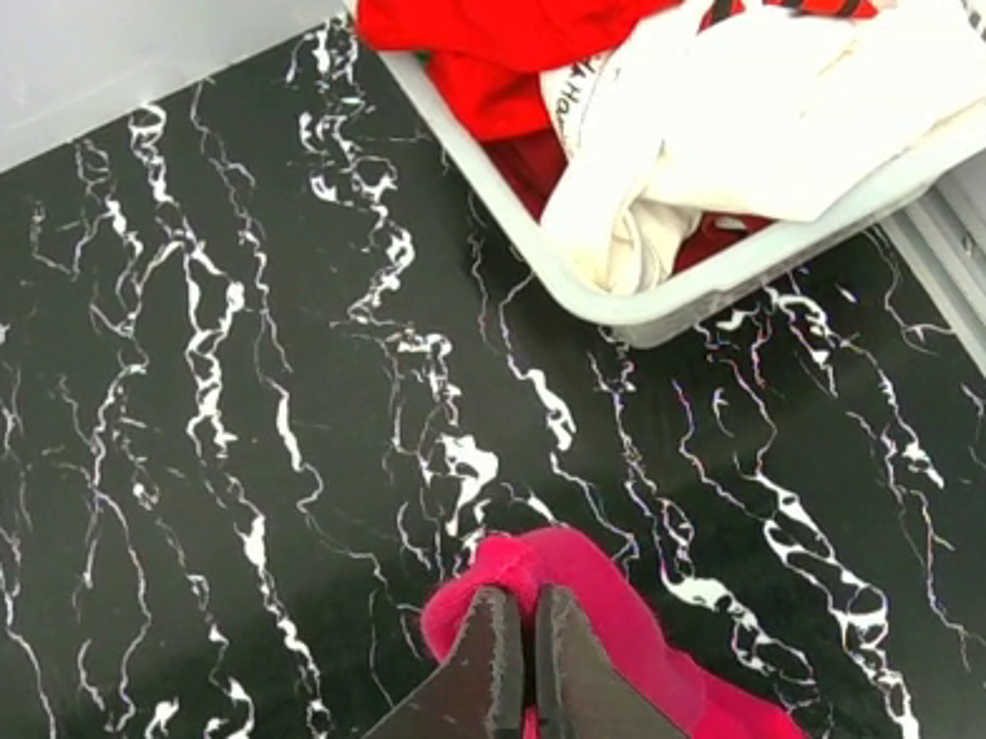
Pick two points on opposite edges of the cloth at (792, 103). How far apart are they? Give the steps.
Physical size ≈ 21.3 cm
Endpoints: (555, 194), (975, 33)
Size in pixels = √((975 - 555)² + (194 - 33)²) = 450 px
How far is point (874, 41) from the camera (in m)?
0.439
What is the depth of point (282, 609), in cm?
52.1
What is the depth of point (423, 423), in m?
0.546
